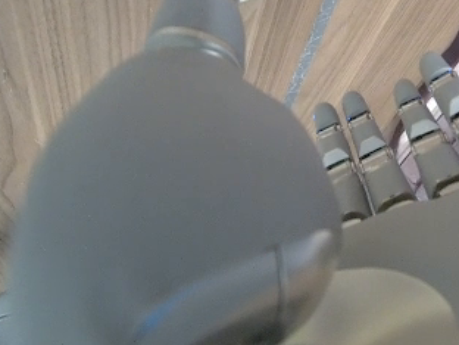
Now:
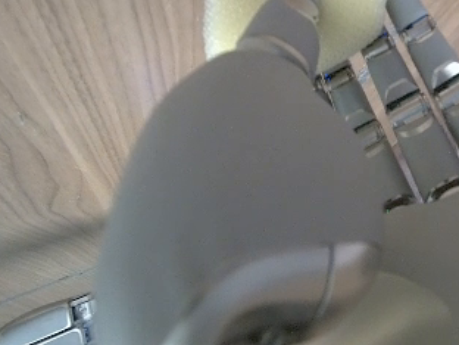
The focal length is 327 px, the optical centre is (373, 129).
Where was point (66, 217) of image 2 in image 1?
[14, 205]
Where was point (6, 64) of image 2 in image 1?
[7, 23]
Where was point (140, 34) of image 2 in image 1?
[107, 15]
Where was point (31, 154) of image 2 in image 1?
[2, 116]
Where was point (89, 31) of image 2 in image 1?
[70, 6]
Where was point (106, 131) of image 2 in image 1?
[69, 105]
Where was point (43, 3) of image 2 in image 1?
out of view
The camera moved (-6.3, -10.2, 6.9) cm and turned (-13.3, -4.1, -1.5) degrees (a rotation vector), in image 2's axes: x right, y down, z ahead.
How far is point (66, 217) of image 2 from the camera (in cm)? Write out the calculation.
Same point in image 1: (14, 205)
Lens distortion: small, but non-square pixels can throw off triangulation
Estimated depth ≈ 33.1 cm
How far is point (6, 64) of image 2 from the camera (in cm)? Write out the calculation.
Same point in image 1: (7, 23)
Lens distortion: small, but non-square pixels can throw off triangulation
Estimated depth ≈ 16.5 cm
